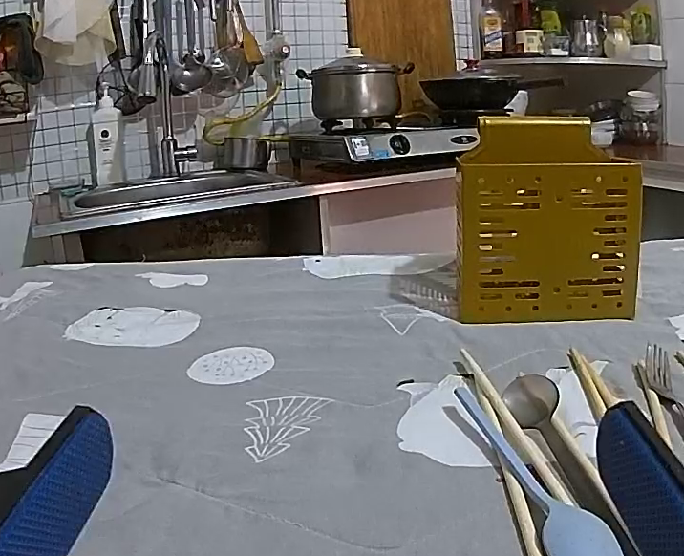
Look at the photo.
Not the pixel distance, the real one: how far is the metal spoon @ [531, 402] from the pale blue spoon @ [552, 513]? Answer in a sentence.
=> It comes to 10.7 cm.
Not the pixel distance, the real one: how far is pixel [428, 461] from the yellow slotted holder @ [546, 245]? Answer in a sentence.
=> It comes to 23.2 cm.
Not the pixel distance, the real one: how far is pixel [375, 93] from the counter @ [254, 498]? Answer in a sentence.
=> It comes to 136.1 cm.
Not the pixel distance, the real one: how far is pixel [99, 31] from pixel [80, 136]? Answer in a sentence.
=> It comes to 31.5 cm.
Not the pixel distance, the real one: how far is pixel [335, 94] from pixel [8, 496]? Answer in a sentence.
=> It comes to 150.5 cm.
Is the metal spoon @ [531, 402] nearer than 18 cm to the camera or not?
=> nope
From the camera's point of view, which is nearer: the pale blue spoon @ [552, 513] or the yellow slotted holder @ [546, 245]? Answer in a sentence.
=> The pale blue spoon is closer to the camera.
Work out which of the counter @ [254, 498] and pixel [375, 93] is closer to the camera. Answer in a sentence.
=> The counter @ [254, 498] is nearer.
